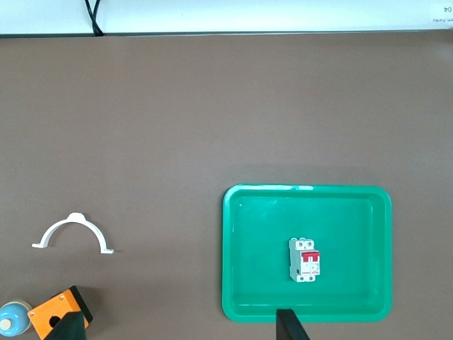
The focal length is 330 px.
Which one could be packed into the other's tight-fitting case, the breaker or the green tray located at (346,219)?
The breaker.
Suppose a gap were cut just big enough for the green tray located at (346,219) to drop through. Could the breaker be dropped through it?
Yes.
Would the breaker be cut away before the middle if you cropped the photo bit by bit from its right side?
Yes.
If the robot kept only the right half of the image, would the breaker still be visible?
Yes.
